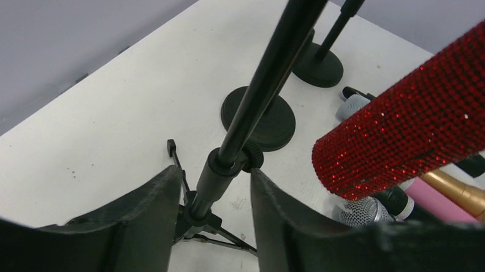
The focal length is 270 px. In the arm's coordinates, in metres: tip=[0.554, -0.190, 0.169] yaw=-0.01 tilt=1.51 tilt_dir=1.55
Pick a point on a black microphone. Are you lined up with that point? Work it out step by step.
Black microphone: pixel (393, 198)
Spot straight below the gripper: (214, 172)
Gap right in the picture ≈ 0.243 m
Gap up in the picture ≈ 0.061 m (as if seen from straight overhead; perspective puts the point's pixel below the landing spot)
Picture right, in the arm's axes = (cos(yaw), sin(yaw)) = (cos(-0.01), sin(-0.01)) = (1.000, -0.010)
Picture up, in the arm's axes = (-sin(yaw), cos(yaw)) = (0.010, 1.000)
Move = gap right * picture right + gap up * picture up = 0.243 * (1.000, -0.010) + 0.061 * (0.010, 1.000) = (0.244, 0.059) m
Target = tip + move = (0.554, -0.190) + (0.244, 0.059) = (0.798, -0.131) m
Length of the move = sqrt(0.244^2 + 0.059^2) = 0.251 m
Lined up (within 0.02 m)? 0.251 >= 0.02, so no
